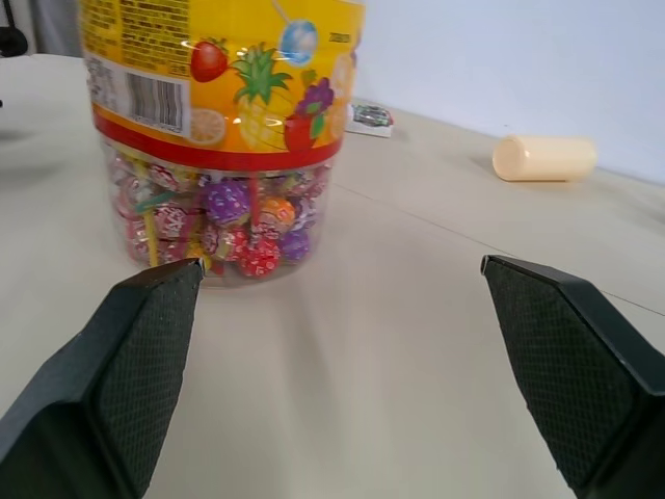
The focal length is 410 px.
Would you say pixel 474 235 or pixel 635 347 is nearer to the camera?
pixel 635 347

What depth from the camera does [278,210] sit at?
0.231m

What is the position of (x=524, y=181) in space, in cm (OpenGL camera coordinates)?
(23.3, 7.7, -47.9)

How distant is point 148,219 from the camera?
0.222 meters

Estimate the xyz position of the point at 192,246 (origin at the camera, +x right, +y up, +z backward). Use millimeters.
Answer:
(-75, 0, -230)

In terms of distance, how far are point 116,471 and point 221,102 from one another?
0.156 meters

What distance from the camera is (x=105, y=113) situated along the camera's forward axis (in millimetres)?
196

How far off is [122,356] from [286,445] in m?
0.117

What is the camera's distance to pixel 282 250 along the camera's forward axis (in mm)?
250

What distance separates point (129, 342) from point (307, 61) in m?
0.165

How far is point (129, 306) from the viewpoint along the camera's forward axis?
0.069 metres

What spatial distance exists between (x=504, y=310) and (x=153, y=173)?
179mm

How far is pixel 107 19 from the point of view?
0.550 ft

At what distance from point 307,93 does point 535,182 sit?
0.382 m

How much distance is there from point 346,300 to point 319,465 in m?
0.103

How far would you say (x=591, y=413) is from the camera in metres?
0.064

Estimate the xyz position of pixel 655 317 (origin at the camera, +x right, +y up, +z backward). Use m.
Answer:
(0.221, -0.048, -0.271)

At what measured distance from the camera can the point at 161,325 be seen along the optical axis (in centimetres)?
7.5

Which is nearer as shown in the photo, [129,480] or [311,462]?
[129,480]

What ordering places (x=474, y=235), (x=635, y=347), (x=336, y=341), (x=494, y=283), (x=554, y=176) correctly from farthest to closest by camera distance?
(x=554, y=176) → (x=474, y=235) → (x=336, y=341) → (x=494, y=283) → (x=635, y=347)

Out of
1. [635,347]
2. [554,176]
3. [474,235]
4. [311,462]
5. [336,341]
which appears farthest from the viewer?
[554,176]

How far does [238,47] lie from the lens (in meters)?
0.172
